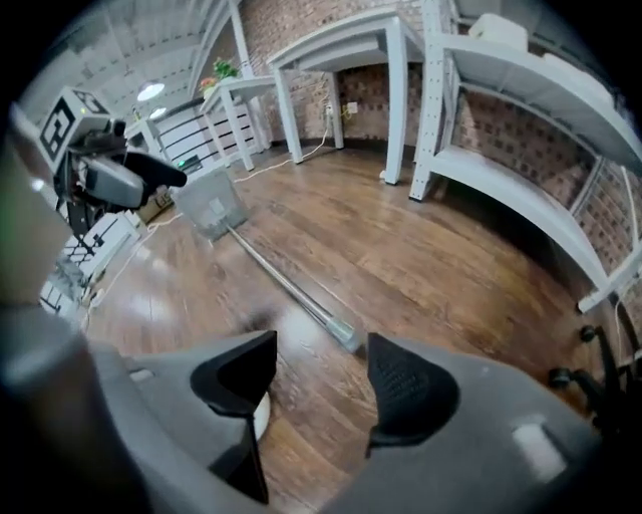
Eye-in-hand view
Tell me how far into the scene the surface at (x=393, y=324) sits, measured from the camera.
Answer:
Estimated at 28.4 cm.
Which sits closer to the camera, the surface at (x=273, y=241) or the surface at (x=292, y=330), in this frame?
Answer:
The surface at (x=292, y=330) is closer to the camera.
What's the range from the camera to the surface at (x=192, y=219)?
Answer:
Roughly 45.6 cm.
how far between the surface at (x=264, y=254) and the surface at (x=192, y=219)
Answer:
About 33.8 cm.
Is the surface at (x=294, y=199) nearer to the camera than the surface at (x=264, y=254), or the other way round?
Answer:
The surface at (x=264, y=254), I think.
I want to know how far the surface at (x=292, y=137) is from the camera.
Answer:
The surface at (x=292, y=137) sits about 86.4 cm away.
